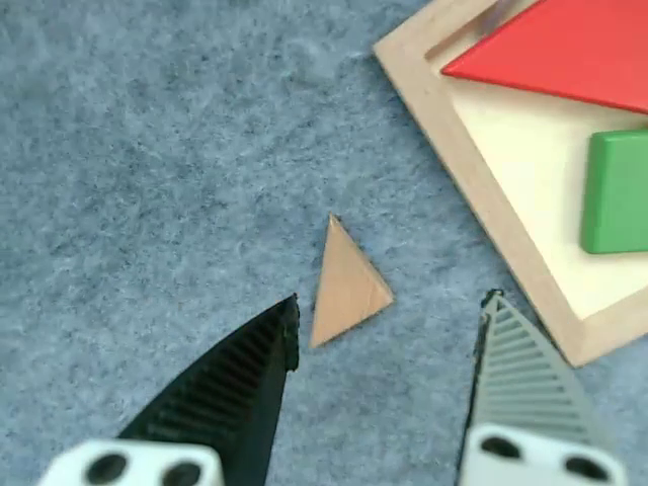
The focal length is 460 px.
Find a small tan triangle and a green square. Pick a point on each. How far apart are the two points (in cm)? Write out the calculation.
Small tan triangle: at (344, 285), depth ≈ 14.9 cm
Green square: at (618, 192), depth ≈ 13.2 cm
Difference in the image plane ≈ 8.3 cm
Depth difference = 14.9 - 13.2 = 1.7 cm
Distance = sqrt(difference in the image plane^2 + depth difference^2) = sqrt(8.3^2 + 1.7^2) = 8.5 cm
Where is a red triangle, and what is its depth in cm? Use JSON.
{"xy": [567, 51], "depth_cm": 12.0}
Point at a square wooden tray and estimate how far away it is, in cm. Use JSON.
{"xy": [455, 153], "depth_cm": 13.2}
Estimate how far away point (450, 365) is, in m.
0.167
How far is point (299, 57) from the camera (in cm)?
13.3
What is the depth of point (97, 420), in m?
0.185
